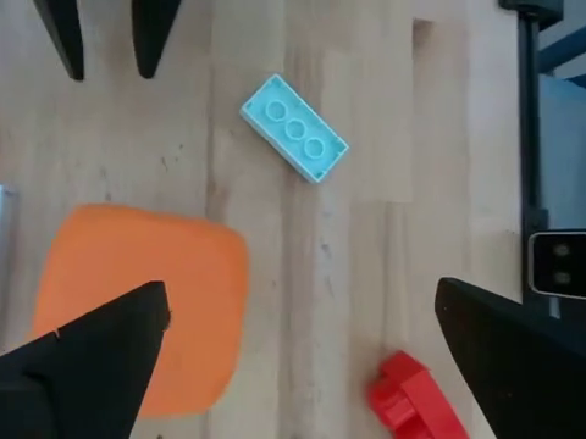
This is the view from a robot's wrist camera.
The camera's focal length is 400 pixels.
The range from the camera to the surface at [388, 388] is 24.3 cm.
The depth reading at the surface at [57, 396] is 5.8 cm.
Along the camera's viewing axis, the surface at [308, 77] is 25.8 cm out.
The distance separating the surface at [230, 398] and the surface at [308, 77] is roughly 20.6 cm.
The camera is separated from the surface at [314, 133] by 24.7 cm.
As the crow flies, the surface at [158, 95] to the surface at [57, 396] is 20.3 cm.
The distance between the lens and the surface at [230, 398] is 23.1 cm.
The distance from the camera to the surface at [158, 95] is 22.8 cm.
